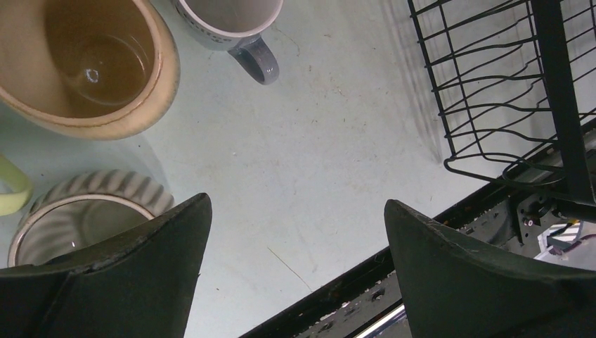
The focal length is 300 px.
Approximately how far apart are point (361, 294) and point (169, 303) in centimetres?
29.1

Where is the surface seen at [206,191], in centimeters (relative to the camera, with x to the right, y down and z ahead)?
(-8.4, 1.9, 27.4)

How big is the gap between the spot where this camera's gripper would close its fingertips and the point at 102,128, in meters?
0.117

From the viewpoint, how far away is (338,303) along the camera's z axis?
34.4 cm

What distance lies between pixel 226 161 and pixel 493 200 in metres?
0.366

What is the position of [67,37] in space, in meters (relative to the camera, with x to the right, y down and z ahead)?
(-0.165, -0.094, 0.213)

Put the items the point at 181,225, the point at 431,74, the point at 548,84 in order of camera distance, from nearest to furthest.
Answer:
the point at 181,225, the point at 548,84, the point at 431,74

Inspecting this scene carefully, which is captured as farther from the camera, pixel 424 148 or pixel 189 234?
pixel 424 148

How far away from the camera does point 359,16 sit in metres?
0.304

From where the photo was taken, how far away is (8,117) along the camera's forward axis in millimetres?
217

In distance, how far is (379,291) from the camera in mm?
360

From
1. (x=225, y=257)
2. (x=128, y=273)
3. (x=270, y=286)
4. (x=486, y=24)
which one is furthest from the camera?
(x=486, y=24)

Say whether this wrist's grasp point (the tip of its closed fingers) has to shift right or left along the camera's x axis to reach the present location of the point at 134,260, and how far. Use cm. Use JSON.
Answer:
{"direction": "left", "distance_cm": 4.3}

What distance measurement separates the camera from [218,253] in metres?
0.285

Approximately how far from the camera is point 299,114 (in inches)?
11.65

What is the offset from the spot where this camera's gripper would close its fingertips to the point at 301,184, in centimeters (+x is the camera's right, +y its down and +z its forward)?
(0.4, -0.3, 15.7)

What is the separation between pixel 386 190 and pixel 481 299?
0.281 meters

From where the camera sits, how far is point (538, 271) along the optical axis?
0.063 meters

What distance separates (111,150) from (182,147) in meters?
0.054

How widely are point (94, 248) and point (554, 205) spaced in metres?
0.558

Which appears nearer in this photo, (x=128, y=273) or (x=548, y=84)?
(x=128, y=273)

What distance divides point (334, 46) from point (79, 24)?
0.690 feet

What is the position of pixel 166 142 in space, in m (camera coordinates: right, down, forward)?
(-0.114, -0.023, 0.256)

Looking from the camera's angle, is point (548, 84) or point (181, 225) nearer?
point (181, 225)

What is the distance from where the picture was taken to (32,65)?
0.190 m

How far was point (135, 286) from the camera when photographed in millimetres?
83

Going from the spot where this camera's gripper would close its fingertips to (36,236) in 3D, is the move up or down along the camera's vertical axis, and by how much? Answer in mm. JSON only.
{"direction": "down", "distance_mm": 26}
